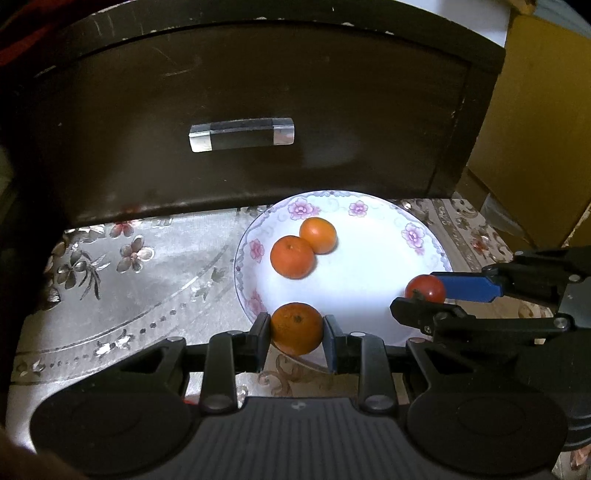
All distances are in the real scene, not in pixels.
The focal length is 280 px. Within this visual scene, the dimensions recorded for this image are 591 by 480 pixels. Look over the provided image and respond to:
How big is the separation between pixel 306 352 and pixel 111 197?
0.253 metres

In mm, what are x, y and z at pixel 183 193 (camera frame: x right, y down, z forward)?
(-117, -64, 259)

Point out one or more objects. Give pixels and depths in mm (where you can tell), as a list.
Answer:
- clear bar handle (242, 135)
- round orange mandarin (296, 328): 138 mm
- small red tomato (425, 289): 153 mm
- beige floral-patterned cloth (122, 281): 221 mm

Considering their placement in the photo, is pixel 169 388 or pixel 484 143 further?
pixel 484 143

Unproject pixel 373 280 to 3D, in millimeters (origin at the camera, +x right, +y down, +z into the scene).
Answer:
(66, 21, 234)

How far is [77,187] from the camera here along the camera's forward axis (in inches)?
8.52

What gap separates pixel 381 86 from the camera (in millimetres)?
206

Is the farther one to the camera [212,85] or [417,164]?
[417,164]

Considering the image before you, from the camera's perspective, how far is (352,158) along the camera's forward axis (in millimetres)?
265

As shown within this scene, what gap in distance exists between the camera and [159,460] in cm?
3.7

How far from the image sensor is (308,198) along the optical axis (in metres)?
0.262

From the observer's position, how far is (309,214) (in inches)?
10.42

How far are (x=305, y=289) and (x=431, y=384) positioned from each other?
0.164m

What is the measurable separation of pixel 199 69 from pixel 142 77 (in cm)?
4.9

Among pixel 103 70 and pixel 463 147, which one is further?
pixel 463 147

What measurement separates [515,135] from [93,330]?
957 millimetres

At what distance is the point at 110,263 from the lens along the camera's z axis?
231mm

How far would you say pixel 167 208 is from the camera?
10.54 inches
